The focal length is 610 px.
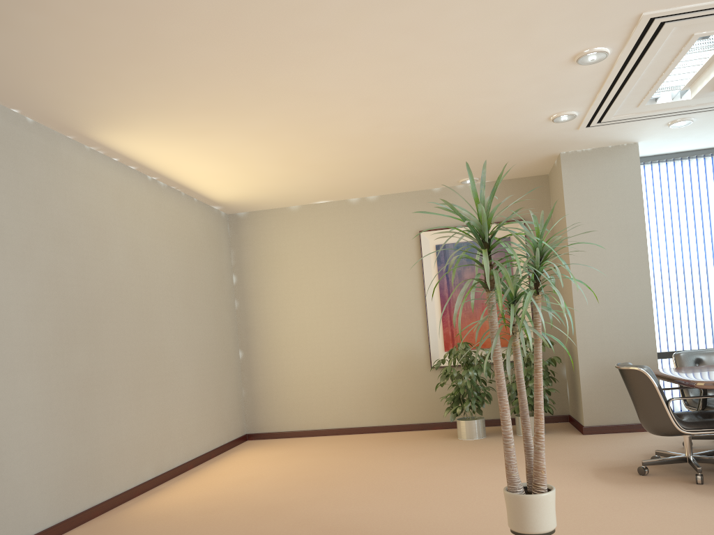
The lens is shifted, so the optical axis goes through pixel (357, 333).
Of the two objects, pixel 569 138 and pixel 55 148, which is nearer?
pixel 55 148

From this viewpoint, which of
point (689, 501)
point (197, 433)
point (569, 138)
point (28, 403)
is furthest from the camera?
point (197, 433)

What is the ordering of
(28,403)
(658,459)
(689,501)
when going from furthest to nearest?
(658,459) → (28,403) → (689,501)

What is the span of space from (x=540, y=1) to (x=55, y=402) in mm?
4161

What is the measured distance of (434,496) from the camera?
15.2 ft

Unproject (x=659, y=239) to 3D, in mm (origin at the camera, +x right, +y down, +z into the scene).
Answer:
(3507, -1079, 7135)

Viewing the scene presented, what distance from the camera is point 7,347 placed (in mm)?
4087

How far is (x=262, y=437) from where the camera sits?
26.8ft

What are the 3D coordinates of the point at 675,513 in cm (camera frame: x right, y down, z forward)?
(195, 111, 377)

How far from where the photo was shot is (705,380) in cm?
419

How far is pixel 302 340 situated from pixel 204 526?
397cm

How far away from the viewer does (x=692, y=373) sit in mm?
4713

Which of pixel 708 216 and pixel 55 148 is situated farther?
pixel 708 216

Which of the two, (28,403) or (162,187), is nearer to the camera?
(28,403)

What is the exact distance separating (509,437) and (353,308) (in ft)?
16.5

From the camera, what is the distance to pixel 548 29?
150 inches

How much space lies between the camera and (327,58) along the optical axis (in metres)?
3.95

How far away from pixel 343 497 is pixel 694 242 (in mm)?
5169

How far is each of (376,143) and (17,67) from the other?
3.02 meters

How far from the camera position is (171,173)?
6179mm

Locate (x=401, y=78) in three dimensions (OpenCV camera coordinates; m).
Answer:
(0.32, -1.80, 4.35)

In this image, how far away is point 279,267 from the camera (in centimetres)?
813

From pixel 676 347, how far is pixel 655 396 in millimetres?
3071
